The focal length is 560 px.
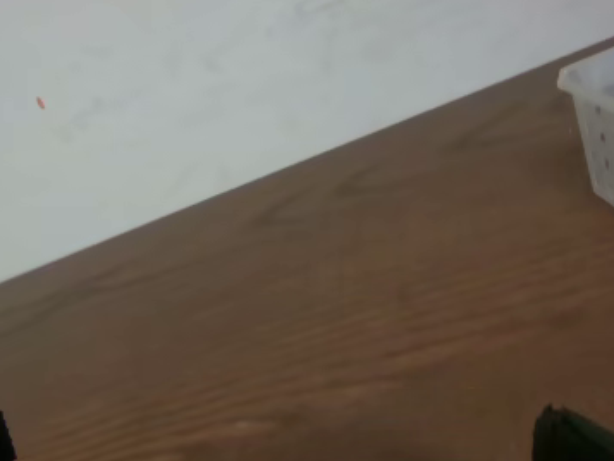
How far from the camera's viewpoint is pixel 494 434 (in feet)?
0.891

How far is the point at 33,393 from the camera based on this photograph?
42.8 cm

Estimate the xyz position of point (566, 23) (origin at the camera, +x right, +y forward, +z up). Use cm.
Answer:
(26.1, 58.8, 21.0)

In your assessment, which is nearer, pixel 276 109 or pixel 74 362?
pixel 74 362

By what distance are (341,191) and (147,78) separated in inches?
8.88

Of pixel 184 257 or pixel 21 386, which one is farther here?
pixel 184 257

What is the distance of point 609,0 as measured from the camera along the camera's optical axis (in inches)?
22.93

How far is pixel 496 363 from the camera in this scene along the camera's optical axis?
0.307 m

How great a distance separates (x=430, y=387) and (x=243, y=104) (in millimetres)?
371

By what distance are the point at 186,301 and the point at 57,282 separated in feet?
0.686

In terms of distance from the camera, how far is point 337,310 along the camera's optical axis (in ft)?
1.276

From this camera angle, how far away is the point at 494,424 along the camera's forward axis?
27.7 centimetres

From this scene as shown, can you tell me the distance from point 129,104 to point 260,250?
214 millimetres

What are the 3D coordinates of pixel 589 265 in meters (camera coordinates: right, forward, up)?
(0.167, 0.345, -0.021)

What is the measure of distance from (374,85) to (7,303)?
0.458m

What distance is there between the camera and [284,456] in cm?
30.1

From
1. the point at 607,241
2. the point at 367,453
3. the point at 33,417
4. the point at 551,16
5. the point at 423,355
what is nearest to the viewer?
the point at 367,453

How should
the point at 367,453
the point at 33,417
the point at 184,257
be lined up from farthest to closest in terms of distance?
the point at 184,257 > the point at 33,417 > the point at 367,453

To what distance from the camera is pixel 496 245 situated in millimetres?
391

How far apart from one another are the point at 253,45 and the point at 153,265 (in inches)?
9.38

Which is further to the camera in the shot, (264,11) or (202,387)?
(264,11)

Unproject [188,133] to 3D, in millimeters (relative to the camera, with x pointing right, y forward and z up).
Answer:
(-126, 584, 103)

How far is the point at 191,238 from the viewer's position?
56.0 centimetres
